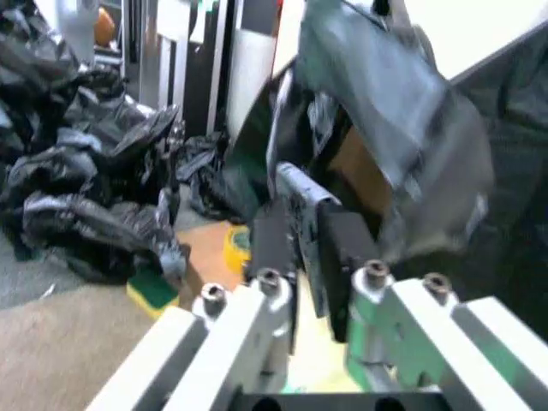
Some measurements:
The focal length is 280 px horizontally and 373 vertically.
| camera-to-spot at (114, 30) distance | 203.7 cm. |
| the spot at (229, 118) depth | 124.7 cm. |
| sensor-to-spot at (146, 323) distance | 57.3 cm. |
